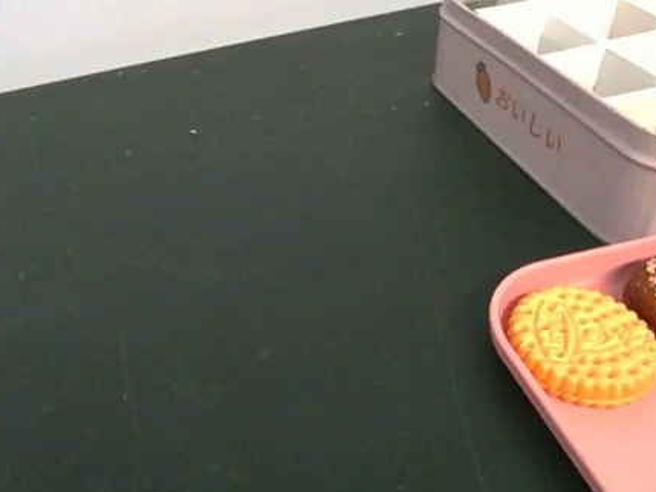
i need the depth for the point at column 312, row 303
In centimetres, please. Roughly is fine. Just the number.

28

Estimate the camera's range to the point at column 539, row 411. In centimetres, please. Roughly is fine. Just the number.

23

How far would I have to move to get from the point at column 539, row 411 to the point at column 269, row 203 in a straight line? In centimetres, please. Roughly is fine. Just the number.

15

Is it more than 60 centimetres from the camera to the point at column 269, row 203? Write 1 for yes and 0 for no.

0

